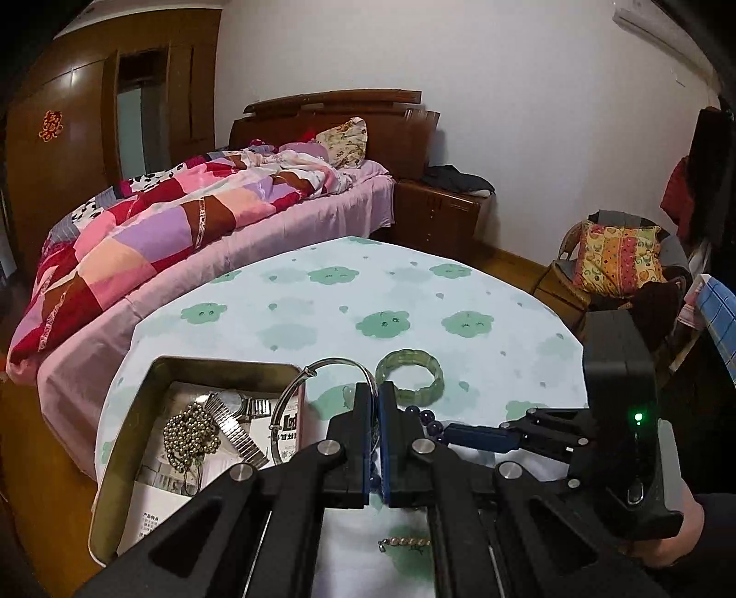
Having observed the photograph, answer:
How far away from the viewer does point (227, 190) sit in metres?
0.942

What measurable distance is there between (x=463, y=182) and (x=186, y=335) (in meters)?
1.640

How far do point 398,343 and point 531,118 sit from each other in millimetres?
1778

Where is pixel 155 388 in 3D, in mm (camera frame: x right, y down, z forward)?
(-199, 66, 200)

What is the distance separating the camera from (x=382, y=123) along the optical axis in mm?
1492

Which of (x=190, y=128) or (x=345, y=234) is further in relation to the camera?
(x=190, y=128)

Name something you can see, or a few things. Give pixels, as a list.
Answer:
- tin (134,442)
- thin silver bangle (295,396)

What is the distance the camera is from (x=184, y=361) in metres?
0.213

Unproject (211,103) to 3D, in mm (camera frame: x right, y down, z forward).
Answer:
(-1889, -2537, 2230)

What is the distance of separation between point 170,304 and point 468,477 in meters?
0.406

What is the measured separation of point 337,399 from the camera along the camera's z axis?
252 mm

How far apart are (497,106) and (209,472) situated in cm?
199.7

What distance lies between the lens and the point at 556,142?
119.2cm

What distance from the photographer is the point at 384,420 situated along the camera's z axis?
0.092 metres

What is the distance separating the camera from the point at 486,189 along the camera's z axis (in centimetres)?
144.4

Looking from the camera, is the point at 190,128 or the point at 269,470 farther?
the point at 190,128

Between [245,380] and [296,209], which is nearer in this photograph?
[245,380]

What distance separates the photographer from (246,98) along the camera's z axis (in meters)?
2.062
